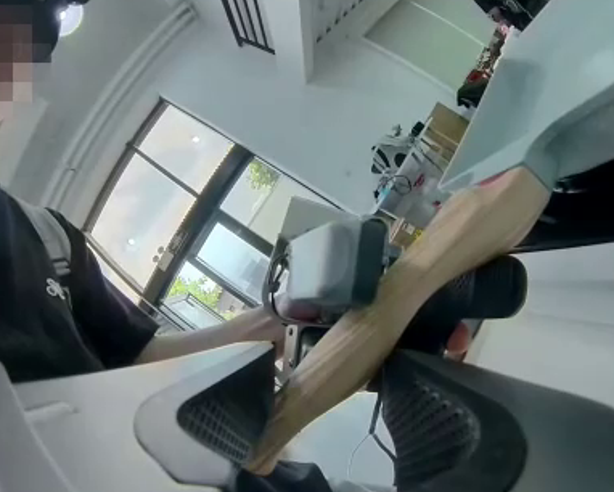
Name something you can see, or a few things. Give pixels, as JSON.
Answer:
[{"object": "handle", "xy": [423, 274]}]

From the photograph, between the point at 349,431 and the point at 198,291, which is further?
the point at 198,291

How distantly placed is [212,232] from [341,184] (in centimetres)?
181.1

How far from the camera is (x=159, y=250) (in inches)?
121.69

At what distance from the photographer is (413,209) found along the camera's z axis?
2.15 meters

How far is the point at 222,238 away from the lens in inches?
125.39

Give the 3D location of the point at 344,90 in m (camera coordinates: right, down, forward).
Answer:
(0.463, -2.004, 2.750)

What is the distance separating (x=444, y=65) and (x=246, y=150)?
3.11m

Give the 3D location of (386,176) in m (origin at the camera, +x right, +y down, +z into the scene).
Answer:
(0.780, -0.687, 2.241)

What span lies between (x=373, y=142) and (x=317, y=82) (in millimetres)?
1110

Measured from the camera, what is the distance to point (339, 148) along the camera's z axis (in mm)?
2805

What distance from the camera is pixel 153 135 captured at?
10.519 ft

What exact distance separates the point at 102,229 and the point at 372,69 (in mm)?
4683

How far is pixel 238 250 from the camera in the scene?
3178mm

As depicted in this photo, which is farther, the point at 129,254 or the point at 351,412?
the point at 129,254

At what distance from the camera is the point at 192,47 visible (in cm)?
292.2

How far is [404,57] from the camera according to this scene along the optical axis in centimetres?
269.1
